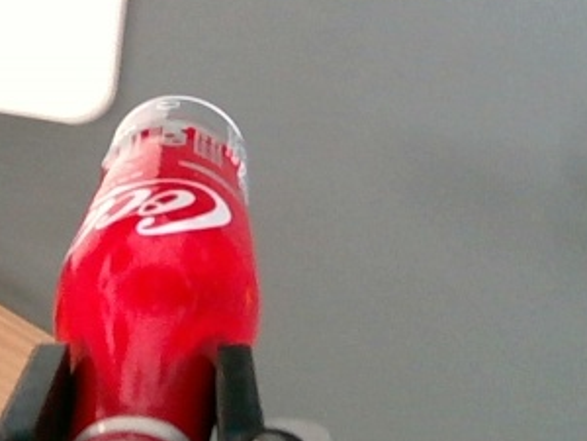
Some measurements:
Question: For the log: distance between the surface at x=220, y=65 and the surface at x=296, y=238? Reply in plain English.
Answer: They're about 14.9 centimeters apart.

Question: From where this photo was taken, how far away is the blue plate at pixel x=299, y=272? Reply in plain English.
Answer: I don't see a blue plate.

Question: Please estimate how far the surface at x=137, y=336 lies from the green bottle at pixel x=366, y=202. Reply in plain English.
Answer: No green bottle in view, so I can't say.

Question: Work out how far the surface at x=370, y=42 is from the camera's viewpoint. Reply in plain English.
Answer: Somewhere near 55.1 centimeters.

